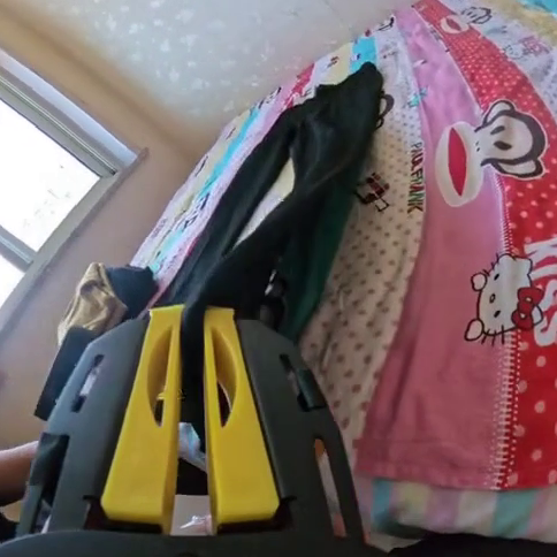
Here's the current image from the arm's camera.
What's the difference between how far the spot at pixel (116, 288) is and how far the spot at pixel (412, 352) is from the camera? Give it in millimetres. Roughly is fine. 535 mm
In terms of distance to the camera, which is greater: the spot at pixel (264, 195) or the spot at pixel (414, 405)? the spot at pixel (264, 195)
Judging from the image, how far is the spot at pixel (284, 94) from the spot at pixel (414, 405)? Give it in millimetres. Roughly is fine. 1545 mm
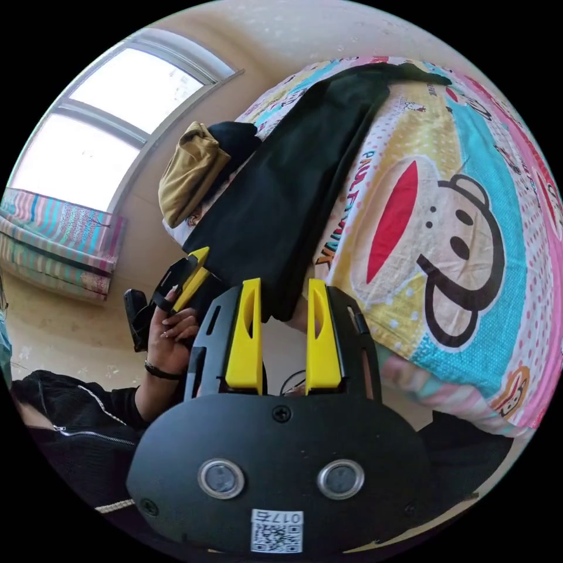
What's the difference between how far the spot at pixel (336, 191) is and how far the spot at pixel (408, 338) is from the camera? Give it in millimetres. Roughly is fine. 67 mm
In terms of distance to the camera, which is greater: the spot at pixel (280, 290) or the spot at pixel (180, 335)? the spot at pixel (180, 335)
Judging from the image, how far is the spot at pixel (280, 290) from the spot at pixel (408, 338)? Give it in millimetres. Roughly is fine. 150 mm
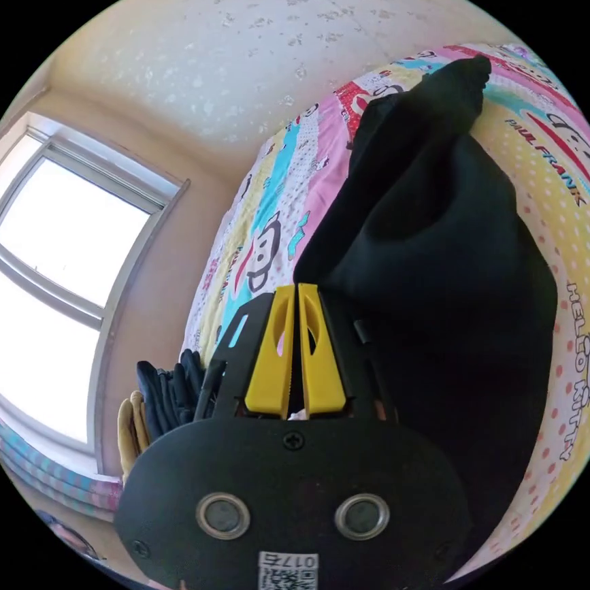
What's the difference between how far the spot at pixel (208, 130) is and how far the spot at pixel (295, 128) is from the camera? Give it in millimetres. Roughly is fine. 181 mm
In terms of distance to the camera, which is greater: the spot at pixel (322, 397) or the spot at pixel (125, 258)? the spot at pixel (125, 258)
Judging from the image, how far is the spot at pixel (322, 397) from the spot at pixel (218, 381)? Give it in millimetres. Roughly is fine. 40 mm
